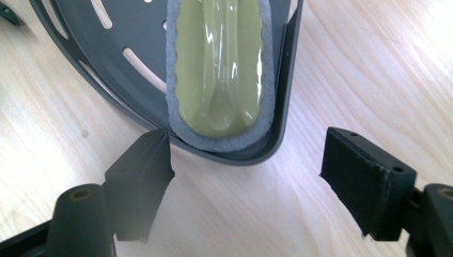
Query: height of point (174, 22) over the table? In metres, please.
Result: 0.024
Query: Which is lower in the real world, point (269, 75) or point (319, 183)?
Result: point (319, 183)
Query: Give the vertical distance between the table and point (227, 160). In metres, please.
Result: 0.017
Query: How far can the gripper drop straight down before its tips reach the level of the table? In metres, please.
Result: 0.083
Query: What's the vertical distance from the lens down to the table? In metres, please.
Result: 0.195
